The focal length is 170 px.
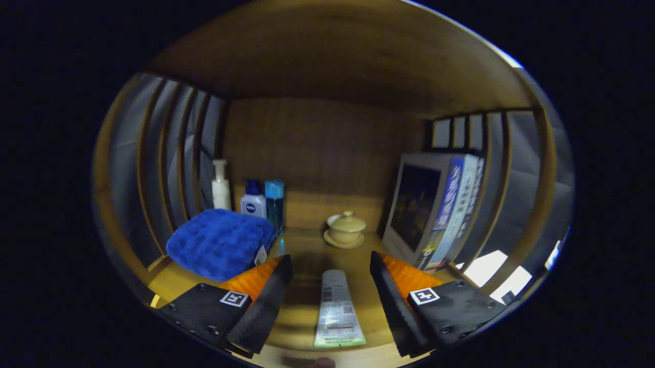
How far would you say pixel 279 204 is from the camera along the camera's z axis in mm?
352

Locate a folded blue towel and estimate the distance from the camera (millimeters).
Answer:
[219,243], 220 millimeters

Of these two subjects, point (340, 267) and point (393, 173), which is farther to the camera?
point (393, 173)

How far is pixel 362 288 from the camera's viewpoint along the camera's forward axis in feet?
0.73

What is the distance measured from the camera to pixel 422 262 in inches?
8.96

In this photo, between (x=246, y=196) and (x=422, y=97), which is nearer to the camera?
(x=422, y=97)

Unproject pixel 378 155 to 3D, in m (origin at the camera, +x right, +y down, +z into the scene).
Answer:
(0.113, -0.096, 0.382)

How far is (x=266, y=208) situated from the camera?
1.150 feet

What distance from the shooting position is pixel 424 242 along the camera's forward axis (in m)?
0.22

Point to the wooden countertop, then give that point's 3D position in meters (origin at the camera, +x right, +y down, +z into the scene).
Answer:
(307, 245), at (-0.053, 0.137, 0.348)

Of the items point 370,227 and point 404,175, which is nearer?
point 404,175

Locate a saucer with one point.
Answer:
(343,246)

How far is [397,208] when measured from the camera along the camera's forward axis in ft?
1.09

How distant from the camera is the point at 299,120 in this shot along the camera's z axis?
0.35 meters

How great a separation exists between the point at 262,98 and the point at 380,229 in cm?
49.9

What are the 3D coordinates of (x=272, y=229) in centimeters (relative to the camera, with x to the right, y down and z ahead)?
(-11.7, 8.9, 31.2)

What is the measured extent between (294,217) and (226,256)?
0.23 metres

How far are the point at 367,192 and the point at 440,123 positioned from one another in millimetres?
287

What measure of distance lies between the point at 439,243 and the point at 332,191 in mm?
271

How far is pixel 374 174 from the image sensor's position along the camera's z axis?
39.6cm
